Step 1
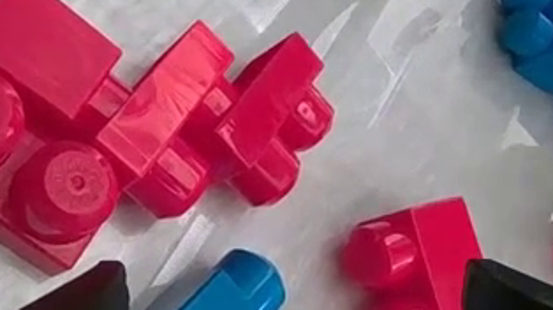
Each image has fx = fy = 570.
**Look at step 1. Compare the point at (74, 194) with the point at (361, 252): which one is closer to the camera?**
The point at (74, 194).

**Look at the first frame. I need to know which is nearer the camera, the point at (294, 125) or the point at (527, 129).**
The point at (294, 125).

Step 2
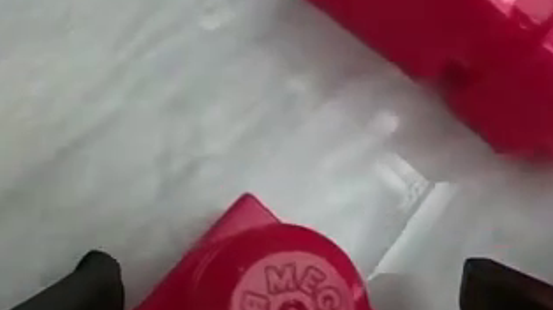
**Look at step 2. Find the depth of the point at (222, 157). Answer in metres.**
0.119 m.

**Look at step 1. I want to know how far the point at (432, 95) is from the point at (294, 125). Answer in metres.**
0.131 m.

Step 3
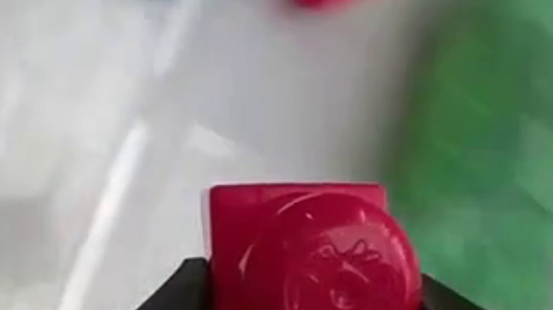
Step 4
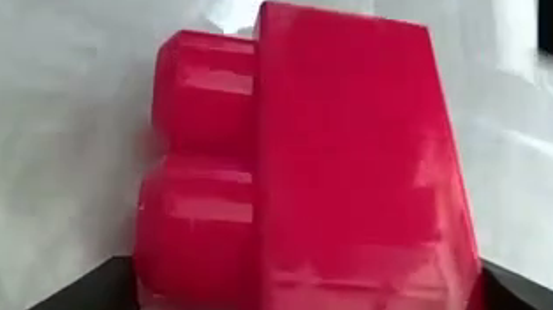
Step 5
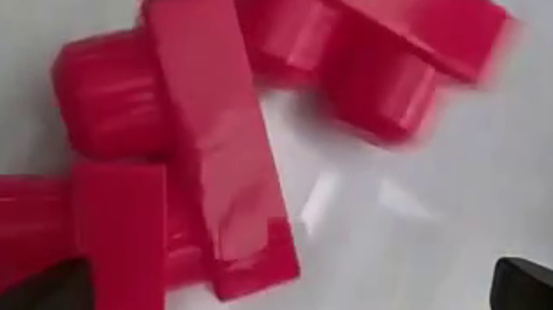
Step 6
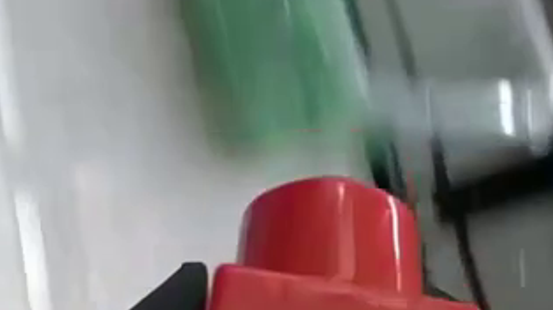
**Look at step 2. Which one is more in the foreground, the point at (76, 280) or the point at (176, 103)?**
The point at (76, 280).

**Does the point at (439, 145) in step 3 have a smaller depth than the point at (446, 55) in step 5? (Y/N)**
N.

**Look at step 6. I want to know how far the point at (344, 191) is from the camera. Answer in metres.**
0.085 m.

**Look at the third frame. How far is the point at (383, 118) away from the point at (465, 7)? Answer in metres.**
0.077 m.

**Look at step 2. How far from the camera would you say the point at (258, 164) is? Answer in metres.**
0.121 m.

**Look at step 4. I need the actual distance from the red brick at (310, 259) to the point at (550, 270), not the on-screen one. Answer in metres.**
0.113 m.

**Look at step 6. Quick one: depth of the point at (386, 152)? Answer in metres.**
0.463 m.

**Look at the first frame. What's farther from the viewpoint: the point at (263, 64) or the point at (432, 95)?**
The point at (432, 95).

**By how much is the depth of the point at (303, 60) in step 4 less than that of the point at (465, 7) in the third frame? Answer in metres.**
0.225 m.

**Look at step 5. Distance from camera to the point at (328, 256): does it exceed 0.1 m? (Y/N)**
Y.

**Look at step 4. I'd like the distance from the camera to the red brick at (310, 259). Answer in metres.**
0.091 m.

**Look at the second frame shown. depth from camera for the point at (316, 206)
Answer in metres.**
0.122 m.

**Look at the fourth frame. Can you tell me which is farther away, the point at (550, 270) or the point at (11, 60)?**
The point at (550, 270).

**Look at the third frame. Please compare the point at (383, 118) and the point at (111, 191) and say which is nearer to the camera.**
The point at (111, 191).

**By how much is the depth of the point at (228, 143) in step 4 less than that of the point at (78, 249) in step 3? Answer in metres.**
0.140 m.

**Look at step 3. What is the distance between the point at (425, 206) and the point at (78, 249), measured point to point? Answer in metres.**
0.185 m.

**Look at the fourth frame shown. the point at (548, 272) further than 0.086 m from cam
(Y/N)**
Y.

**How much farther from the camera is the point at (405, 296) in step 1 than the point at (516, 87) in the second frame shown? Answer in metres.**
0.116 m.

